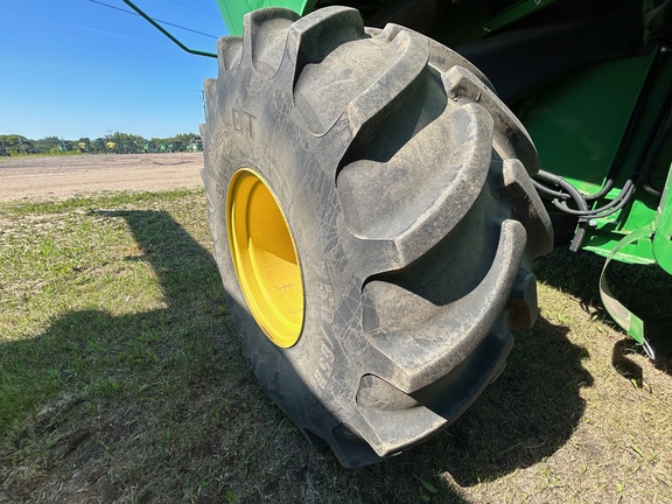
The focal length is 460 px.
Input: Depth of the large tractor tire from the viewer?
Output: 1.49 metres, roughly.
